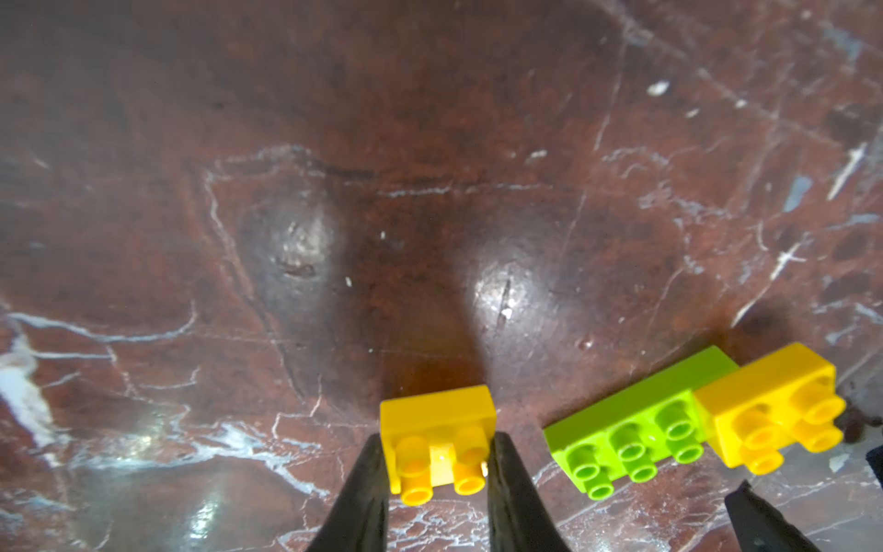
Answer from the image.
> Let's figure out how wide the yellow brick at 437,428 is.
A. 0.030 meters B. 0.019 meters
A.
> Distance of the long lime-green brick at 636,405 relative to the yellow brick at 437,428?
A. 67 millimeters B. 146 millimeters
A.
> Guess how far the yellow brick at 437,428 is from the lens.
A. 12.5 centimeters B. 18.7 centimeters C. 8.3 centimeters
C.
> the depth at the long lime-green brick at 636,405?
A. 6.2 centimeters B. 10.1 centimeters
B.
